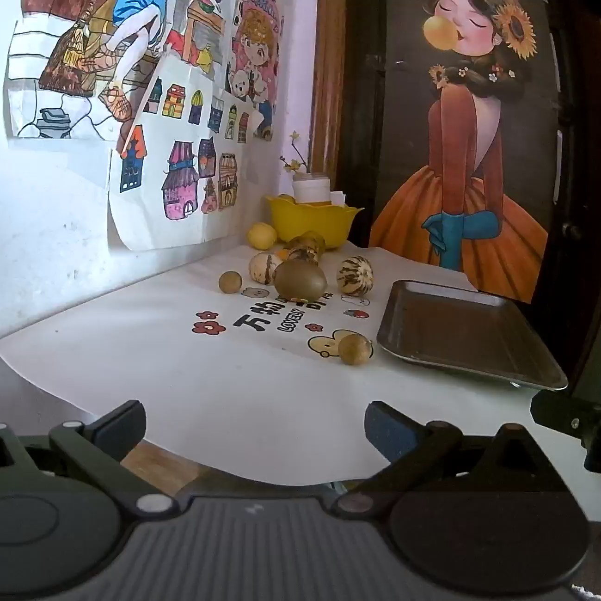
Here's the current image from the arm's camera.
Does `assert z(the painting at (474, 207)) >= z(the small brown fruit at (356, 349))` pass, with z the distance along the camera's optical axis?
Answer:
yes
Someone named the side of the small brown fruit at (356, 349) that the painting is on and got it right. Which side did they name, left or right?
Answer:
right
If the camera turned away from the painting by mistake, from which edge of the view would the painting leave, left or right?
Answer:
right
Suppose I flip the picture like a mirror. Where does the small brown fruit at (356, 349) land relative to the lemon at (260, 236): right or left?
Answer:
left
Which is less likely to get stuck when fed through a small hole, the small brown fruit at (356, 349) or the kiwi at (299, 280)?
Answer:
the small brown fruit
To get the painting sharp after focusing on the kiwi, would the focus have to move closer in?
Answer:
no
